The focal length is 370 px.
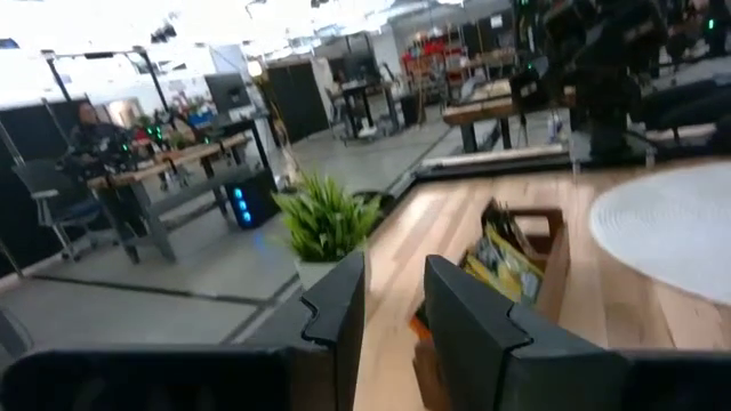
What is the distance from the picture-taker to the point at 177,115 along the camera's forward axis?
3.828 m

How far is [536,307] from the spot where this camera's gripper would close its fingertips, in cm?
22.7

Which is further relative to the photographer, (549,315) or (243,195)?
(243,195)

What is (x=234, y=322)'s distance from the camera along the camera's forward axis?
2.140 meters

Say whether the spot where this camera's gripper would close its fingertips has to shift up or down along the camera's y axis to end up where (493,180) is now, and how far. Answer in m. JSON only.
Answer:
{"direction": "up", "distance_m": 0.071}

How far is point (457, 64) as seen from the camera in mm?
5010

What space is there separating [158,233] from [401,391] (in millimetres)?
3528

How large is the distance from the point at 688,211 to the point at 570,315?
0.746ft

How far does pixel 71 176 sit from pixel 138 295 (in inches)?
63.56

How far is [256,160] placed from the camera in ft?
14.317

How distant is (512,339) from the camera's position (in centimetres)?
6.0

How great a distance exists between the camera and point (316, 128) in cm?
525.8

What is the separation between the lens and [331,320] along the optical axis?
0.218 feet

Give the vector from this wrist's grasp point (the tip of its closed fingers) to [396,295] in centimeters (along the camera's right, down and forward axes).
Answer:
(2.3, 8.1, 31.9)

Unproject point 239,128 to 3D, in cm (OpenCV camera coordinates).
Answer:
(-147.3, -92.1, 422.0)

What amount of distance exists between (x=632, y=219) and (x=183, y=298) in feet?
9.085

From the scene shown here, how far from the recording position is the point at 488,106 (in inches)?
73.75

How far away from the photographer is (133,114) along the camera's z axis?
3861 millimetres

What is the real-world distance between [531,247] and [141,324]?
2673 millimetres

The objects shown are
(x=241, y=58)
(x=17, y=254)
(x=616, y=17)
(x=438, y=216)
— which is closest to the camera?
(x=616, y=17)

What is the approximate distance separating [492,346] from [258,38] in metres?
5.679

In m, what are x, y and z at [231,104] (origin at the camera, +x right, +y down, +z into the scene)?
(-1.566, -1.197, 4.219)

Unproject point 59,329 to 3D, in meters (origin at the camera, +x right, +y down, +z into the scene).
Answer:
(-2.216, 0.866, 2.630)

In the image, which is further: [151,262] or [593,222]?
[151,262]

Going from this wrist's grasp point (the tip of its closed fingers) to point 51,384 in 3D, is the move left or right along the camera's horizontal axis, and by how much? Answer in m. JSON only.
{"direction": "left", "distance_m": 0.039}

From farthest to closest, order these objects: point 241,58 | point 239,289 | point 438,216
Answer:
point 241,58, point 239,289, point 438,216
